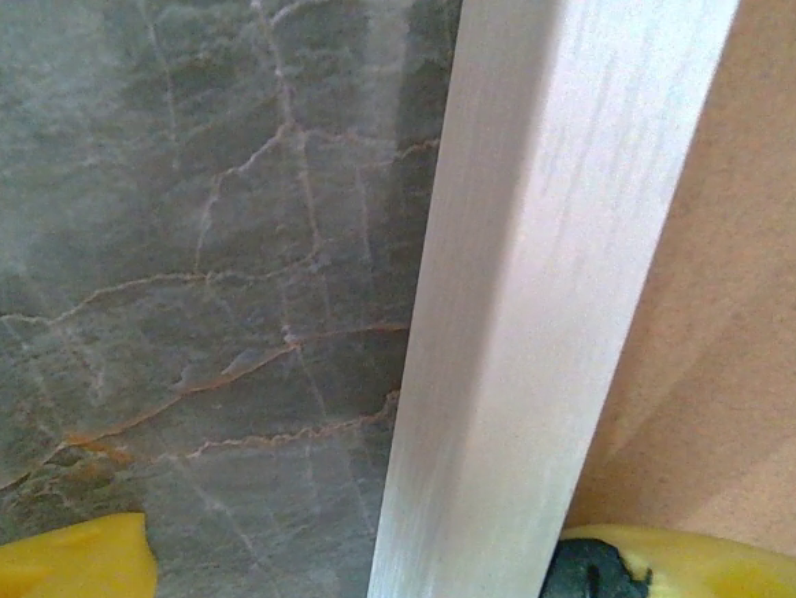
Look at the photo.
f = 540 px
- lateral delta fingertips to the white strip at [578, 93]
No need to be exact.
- Right 19 mm
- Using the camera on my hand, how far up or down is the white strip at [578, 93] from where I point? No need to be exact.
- Up 70 mm
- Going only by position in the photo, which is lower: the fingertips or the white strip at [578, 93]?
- The fingertips
